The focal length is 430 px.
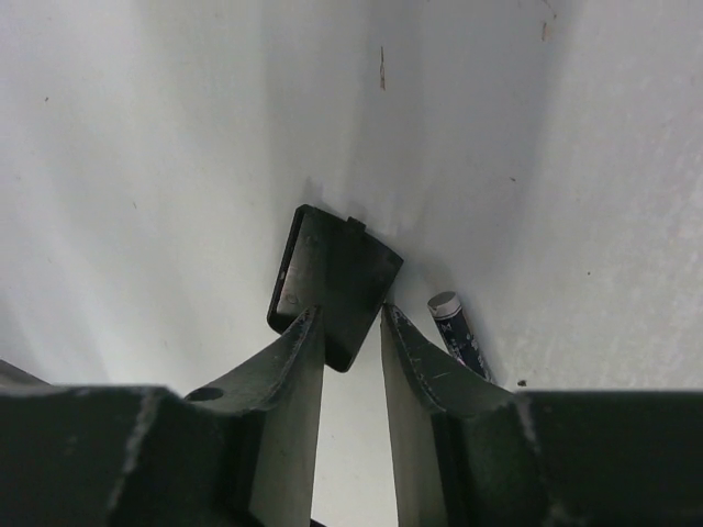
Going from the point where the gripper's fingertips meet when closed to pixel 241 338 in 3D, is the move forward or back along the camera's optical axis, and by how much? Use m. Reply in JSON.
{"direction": "forward", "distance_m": 0.045}

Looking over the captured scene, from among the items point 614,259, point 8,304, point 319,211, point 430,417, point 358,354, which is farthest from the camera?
point 8,304

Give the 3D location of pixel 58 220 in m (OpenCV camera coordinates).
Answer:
(-0.151, -0.023, 0.216)

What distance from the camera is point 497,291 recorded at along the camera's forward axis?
0.131 m

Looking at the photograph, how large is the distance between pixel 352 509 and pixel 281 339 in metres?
0.157

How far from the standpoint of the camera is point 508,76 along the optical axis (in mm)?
104

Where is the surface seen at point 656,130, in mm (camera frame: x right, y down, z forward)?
(68, -31, 96)

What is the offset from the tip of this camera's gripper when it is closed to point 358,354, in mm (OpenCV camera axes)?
(2, 17, 18)

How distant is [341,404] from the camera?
0.610 ft

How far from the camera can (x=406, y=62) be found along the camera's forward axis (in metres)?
0.112

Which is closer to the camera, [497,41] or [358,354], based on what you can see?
[497,41]

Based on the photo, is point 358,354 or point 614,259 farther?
point 358,354

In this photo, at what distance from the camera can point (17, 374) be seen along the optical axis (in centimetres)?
34.2

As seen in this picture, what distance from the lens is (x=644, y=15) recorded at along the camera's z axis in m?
0.089

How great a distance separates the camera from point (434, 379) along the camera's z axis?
85 millimetres

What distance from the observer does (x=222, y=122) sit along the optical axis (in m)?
0.146

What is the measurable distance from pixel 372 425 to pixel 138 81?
16.3 cm

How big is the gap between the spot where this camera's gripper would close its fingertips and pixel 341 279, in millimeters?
13

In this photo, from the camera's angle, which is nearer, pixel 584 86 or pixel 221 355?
pixel 584 86

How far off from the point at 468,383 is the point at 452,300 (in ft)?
0.175

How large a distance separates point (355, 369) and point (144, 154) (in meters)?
0.120

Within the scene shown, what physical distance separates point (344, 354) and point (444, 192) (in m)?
0.071

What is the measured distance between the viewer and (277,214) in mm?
154

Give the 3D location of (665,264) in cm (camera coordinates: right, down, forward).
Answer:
(7.8, -0.1, 10.8)

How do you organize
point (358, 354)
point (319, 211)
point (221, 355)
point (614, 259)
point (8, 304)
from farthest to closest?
point (8, 304)
point (221, 355)
point (358, 354)
point (319, 211)
point (614, 259)

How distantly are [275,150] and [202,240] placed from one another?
57 mm

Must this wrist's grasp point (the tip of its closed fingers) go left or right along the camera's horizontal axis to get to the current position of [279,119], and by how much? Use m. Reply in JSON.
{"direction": "left", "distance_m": 0.023}
